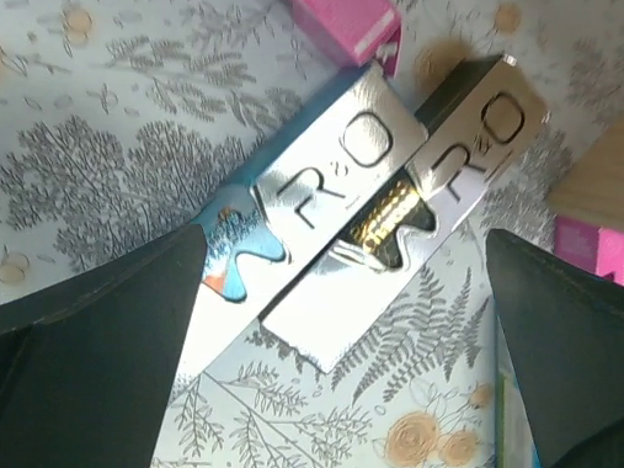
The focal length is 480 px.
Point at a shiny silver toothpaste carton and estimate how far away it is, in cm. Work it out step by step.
Position in the image: (485, 115)
Edges: (286, 341), (521, 73)
Size in pixels = sqrt((521 - 286)**2 + (341 - 73)**2) = 356 px
Physical size ~ 18.1 cm
Distance from the camera = focal length * physical size / size in pixels = 480 * 18.1 / 356 = 24.4 cm
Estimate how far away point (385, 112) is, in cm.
23.2
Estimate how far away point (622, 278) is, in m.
0.309
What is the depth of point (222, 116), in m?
0.245
